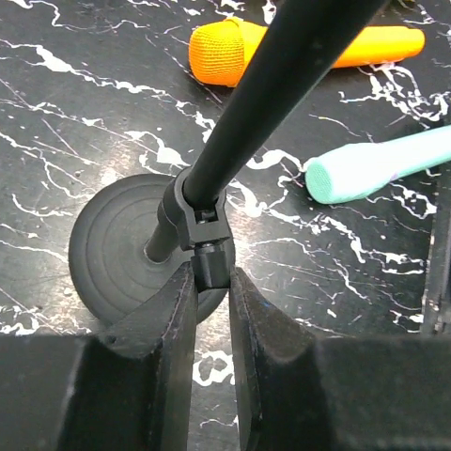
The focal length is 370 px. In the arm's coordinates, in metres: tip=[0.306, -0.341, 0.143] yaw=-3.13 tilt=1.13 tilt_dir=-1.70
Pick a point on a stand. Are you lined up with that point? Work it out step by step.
Stand: at (121, 262)
Going straight down, the gripper lands at: (165, 291)
Offset right in the image: about -0.033 m
Offset up in the image: about 0.018 m
Image right, in the arm's axes = (cos(yaw), sin(yaw)) = (cos(-3.13), sin(-3.13)) = (-1.000, -0.012)
Image up, in the arm's axes = (-sin(yaw), cos(yaw)) = (0.012, -1.000)
Move = offset right * image right + offset up * image up = -0.033 * (-1.000, -0.012) + 0.018 * (0.012, -1.000) = (0.033, -0.018) m
Goal = tip + move = (0.306, -0.341) + (0.033, -0.018) = (0.339, -0.359) m
Distance to move = sqrt(0.033^2 + (-0.018)^2) = 0.038 m
Lined up (within 0.02 m)? 0.038 >= 0.02, so no
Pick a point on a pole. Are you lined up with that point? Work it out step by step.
Pole: at (311, 32)
Going straight down, the gripper lands at: (165, 291)
Offset right in the image: about -0.017 m (measured parallel to the ground, though from here the point appears right of the landing spot)
Offset up in the image: about 0.023 m
Image right, in the arm's axes = (cos(yaw), sin(yaw)) = (cos(-3.13), sin(-3.13)) = (-1.000, -0.012)
Image up, in the arm's axes = (-sin(yaw), cos(yaw)) = (0.012, -1.000)
Move = offset right * image right + offset up * image up = -0.017 * (-1.000, -0.012) + 0.023 * (0.012, -1.000) = (0.017, -0.023) m
Goal = tip + move = (0.306, -0.341) + (0.017, -0.023) = (0.323, -0.364) m
Distance to move = sqrt(0.017^2 + (-0.023)^2) = 0.029 m
Lined up (within 0.02 m)? 0.029 >= 0.02, so no
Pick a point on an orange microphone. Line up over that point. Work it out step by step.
Orange microphone: at (223, 46)
Going straight down, the gripper lands at: (165, 291)
Offset right in the image: about 0.027 m
Offset up in the image: about 0.173 m
Image right, in the arm's axes = (cos(yaw), sin(yaw)) = (cos(-3.13), sin(-3.13)) = (-1.000, -0.012)
Image up, in the arm's axes = (-sin(yaw), cos(yaw)) = (0.012, -1.000)
Move = offset right * image right + offset up * image up = 0.027 * (-1.000, -0.012) + 0.173 * (0.012, -1.000) = (-0.025, -0.173) m
Goal = tip + move = (0.306, -0.341) + (-0.025, -0.173) = (0.281, -0.514) m
Distance to move = sqrt((-0.025)^2 + (-0.173)^2) = 0.175 m
Already lined up (within 0.02 m)? 0.175 >= 0.02, so no
